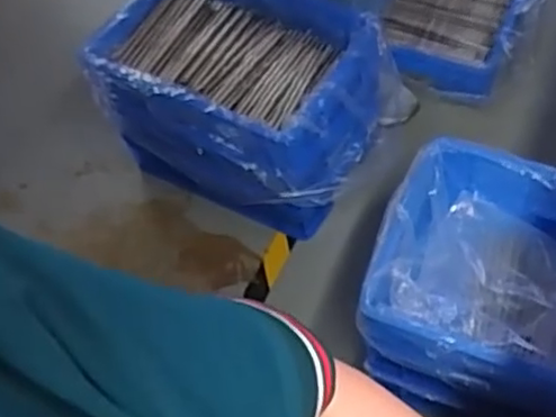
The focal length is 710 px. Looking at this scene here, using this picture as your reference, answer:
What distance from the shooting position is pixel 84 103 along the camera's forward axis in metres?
1.760

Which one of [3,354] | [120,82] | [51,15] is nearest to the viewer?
[3,354]

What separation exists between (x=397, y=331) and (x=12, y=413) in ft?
2.421

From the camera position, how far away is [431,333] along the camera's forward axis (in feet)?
2.877

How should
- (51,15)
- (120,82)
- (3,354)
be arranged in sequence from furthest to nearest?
(51,15)
(120,82)
(3,354)

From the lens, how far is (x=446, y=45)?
1465mm

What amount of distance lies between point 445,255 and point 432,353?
160 millimetres

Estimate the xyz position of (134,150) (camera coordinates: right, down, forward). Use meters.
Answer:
(-0.249, -0.108, 1.365)

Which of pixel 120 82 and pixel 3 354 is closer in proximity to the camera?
pixel 3 354

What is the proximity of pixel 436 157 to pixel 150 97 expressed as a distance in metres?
0.448

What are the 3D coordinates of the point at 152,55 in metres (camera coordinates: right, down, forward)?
(-0.198, -0.254, 1.228)

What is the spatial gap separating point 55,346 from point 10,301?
0.019 metres

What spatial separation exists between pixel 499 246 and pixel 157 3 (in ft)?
2.337

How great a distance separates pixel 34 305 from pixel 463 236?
2.875 feet

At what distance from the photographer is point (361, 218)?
130.4 cm

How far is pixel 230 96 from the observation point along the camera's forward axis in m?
1.208

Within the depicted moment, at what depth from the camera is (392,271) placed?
0.920 meters

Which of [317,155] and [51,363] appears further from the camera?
[317,155]

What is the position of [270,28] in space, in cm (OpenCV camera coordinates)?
(-0.8, -30.8, 122.9)

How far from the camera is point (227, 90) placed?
1210mm

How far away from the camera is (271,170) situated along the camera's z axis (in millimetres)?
1140

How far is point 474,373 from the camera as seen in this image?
894mm
